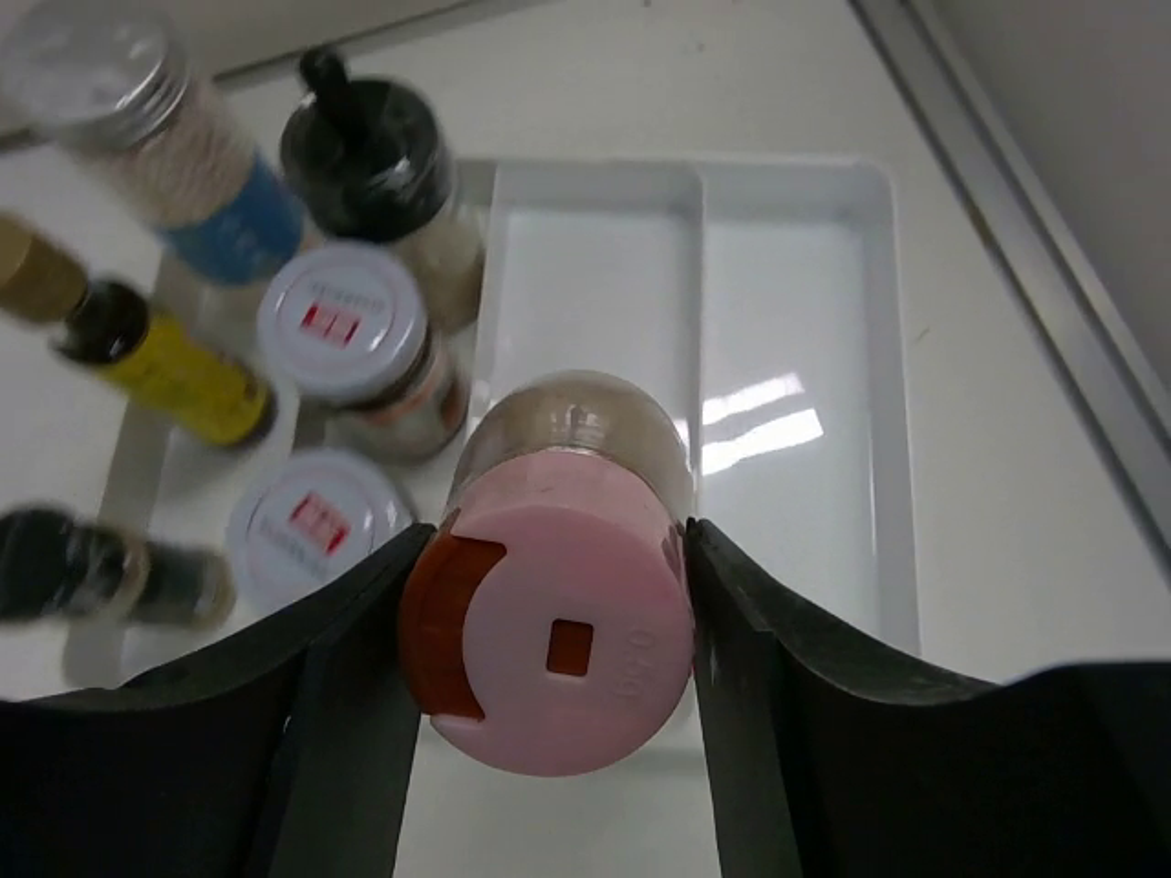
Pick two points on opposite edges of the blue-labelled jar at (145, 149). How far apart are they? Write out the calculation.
Actual span ≈ 5.2 cm
Edge pixels: (112, 188), (207, 80)
Span in the image = √((207 - 112)² + (188 - 80)²) = 144 px
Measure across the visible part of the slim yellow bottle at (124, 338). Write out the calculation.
Actual span ≈ 3.3 cm
Edge pixels: (101, 377), (147, 302)
Span in the image = √((147 - 101)² + (377 - 302)²) = 88 px
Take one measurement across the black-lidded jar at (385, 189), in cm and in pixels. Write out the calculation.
Actual span ≈ 5.5 cm
Edge pixels: (345, 237), (439, 127)
Span in the image = √((439 - 345)² + (237 - 127)²) = 145 px
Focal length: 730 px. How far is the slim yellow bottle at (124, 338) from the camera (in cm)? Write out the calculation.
Depth = focal length · actual span / span in the image = 730 · 3.3 / 88 = 27.4 cm
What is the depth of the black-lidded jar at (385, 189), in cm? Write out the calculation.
Depth = focal length · actual span / span in the image = 730 · 5.5 / 145 = 27.7 cm
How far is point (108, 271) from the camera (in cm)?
38.9
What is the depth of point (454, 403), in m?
0.332
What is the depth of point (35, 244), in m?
0.218
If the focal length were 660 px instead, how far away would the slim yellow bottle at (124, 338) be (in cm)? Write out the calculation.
Depth = focal length · actual span / span in the image = 660 · 3.3 / 88 = 24.8 cm
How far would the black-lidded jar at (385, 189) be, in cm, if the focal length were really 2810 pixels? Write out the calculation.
Depth = focal length · actual span / span in the image = 2810 · 5.5 / 145 = 106.6 cm
